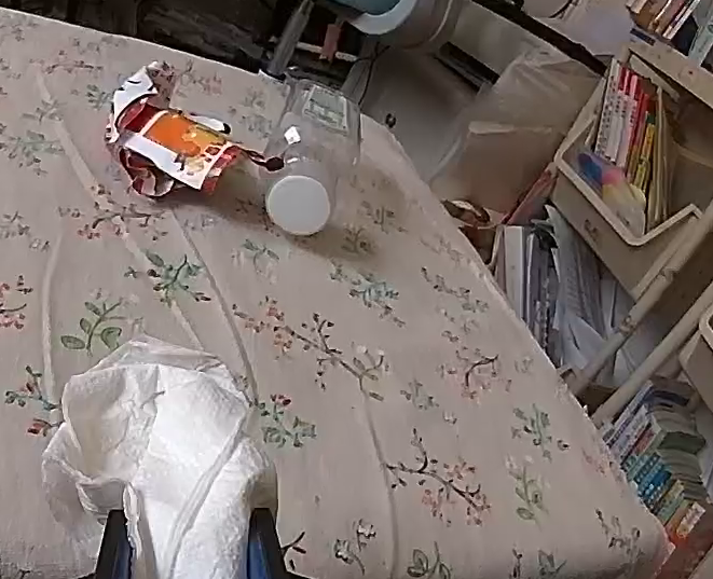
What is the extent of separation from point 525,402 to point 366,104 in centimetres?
108.5

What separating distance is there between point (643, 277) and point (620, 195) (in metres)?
0.120

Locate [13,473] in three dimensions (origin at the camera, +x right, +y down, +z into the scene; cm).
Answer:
(-10.0, 5.4, 17.2)

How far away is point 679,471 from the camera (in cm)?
84.8

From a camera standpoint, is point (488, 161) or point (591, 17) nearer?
point (488, 161)

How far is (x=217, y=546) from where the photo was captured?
0.100m

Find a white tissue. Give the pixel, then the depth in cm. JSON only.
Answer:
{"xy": [175, 480], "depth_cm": 11.0}

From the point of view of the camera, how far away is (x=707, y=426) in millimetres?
944

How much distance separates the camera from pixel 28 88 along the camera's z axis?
1.240ft

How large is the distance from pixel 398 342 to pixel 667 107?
33.61 inches

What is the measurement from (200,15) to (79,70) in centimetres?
113.7

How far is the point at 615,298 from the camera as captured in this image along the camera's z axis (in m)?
1.004

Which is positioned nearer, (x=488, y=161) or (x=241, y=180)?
(x=241, y=180)

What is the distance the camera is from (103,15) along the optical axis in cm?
131.7

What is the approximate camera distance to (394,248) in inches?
17.37

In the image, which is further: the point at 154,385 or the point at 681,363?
the point at 681,363

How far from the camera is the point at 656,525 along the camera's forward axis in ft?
1.136

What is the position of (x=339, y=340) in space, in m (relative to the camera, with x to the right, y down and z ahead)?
(-0.008, 0.024, 0.324)
